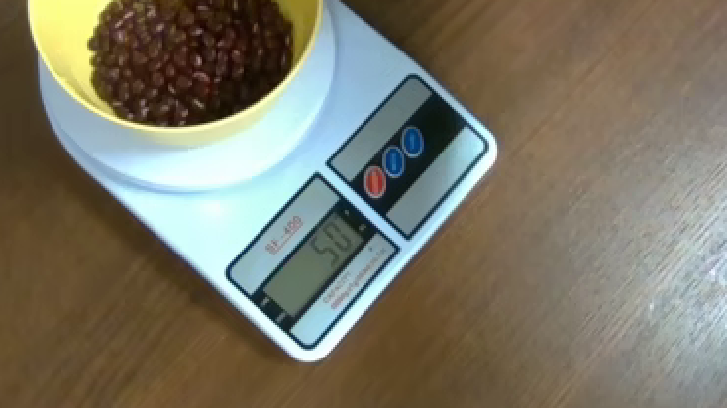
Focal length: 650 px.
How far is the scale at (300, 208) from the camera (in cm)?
33.3
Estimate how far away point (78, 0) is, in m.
0.286
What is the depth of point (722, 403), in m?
0.324
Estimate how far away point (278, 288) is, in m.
0.305
